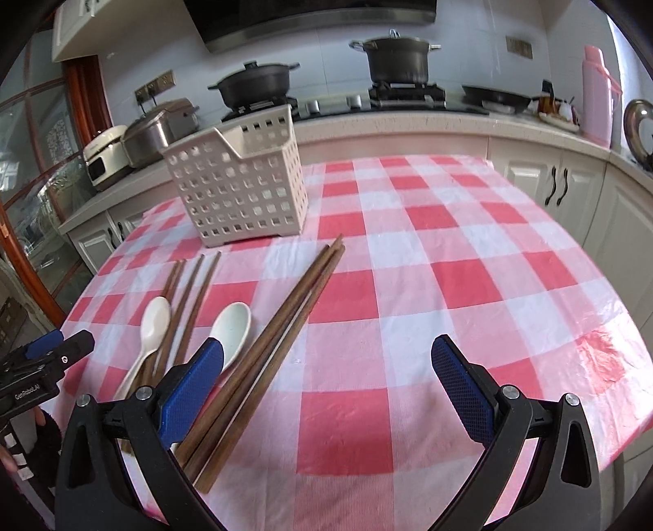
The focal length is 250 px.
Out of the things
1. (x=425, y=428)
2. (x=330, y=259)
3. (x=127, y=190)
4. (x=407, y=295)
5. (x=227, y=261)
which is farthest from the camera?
(x=127, y=190)

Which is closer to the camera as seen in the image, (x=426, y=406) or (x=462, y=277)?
(x=426, y=406)

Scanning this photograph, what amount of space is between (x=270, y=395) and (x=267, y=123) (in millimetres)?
303

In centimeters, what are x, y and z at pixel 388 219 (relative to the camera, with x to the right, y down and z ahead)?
(7.5, -6.3, 30.1)

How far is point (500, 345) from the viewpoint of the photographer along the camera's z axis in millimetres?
150

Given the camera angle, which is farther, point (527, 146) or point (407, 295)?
point (527, 146)

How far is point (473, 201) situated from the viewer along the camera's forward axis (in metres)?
0.311

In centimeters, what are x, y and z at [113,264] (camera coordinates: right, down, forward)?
(-42.3, -1.2, 36.3)

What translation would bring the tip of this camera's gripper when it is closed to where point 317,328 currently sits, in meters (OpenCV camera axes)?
(-0.009, 0.009, 0.066)

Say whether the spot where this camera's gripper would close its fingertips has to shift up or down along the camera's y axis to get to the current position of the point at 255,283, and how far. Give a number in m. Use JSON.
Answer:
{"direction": "up", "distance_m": 0.023}

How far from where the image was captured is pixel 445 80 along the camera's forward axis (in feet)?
2.581

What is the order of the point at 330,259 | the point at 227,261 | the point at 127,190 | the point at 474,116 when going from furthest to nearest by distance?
the point at 127,190 > the point at 474,116 > the point at 227,261 > the point at 330,259

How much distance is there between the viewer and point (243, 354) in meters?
0.184

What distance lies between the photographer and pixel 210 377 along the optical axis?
0.311ft

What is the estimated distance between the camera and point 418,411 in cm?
13.1

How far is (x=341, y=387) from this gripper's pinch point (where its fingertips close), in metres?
0.049

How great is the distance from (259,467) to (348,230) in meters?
0.255

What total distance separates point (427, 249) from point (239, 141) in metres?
0.262

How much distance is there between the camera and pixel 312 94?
0.876m

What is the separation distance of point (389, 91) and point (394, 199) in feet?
1.566

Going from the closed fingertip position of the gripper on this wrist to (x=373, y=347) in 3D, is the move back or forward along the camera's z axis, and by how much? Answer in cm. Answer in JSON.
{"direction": "forward", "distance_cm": 4.5}

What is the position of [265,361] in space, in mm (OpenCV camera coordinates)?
(-47, 68, 176)

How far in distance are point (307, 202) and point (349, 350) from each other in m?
0.229

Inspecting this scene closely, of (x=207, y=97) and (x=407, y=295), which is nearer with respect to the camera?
(x=407, y=295)

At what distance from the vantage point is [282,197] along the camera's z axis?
0.882 feet

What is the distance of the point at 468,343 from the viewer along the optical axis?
15.9 cm

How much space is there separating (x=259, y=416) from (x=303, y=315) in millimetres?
89
